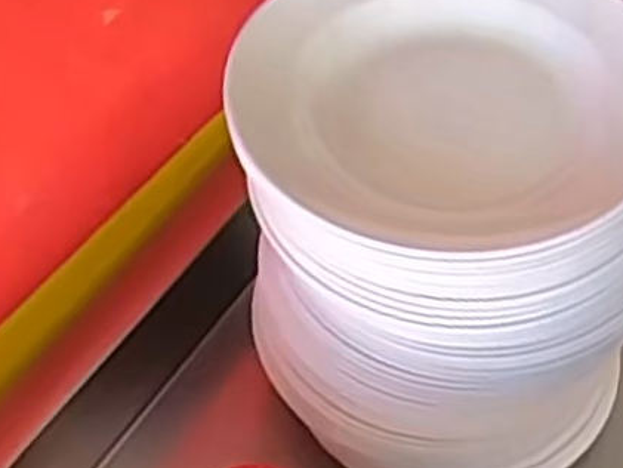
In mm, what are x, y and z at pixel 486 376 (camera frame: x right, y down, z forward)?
(88, 73, 510)

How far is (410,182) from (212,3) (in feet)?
0.69

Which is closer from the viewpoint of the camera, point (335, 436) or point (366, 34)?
point (366, 34)

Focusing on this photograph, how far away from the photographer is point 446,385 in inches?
20.55

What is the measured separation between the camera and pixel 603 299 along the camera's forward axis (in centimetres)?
49.1

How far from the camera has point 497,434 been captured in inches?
22.45

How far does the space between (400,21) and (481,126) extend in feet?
0.25

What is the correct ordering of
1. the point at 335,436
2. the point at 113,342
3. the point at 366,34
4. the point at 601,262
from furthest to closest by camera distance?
the point at 113,342
the point at 335,436
the point at 366,34
the point at 601,262

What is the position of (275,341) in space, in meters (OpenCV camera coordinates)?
(-0.020, 0.061, 0.589)

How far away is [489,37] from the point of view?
1.812 ft

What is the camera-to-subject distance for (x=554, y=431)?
580mm

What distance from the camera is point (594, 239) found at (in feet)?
1.48

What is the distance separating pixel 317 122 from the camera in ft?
1.62

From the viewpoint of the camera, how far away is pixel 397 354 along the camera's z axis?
1.670 feet

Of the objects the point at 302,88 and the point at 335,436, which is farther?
the point at 335,436

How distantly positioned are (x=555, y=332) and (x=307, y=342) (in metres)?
0.14

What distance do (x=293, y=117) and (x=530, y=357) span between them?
0.544 ft

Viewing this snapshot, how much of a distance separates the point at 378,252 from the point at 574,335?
0.12 meters

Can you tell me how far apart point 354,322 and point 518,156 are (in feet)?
0.39

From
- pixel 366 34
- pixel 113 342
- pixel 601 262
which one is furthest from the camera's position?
pixel 113 342

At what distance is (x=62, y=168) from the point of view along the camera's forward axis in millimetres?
587

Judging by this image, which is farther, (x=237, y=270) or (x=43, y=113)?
(x=237, y=270)

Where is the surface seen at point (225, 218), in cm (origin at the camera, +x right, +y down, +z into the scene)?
(-5.4, -1.0, 66.8)
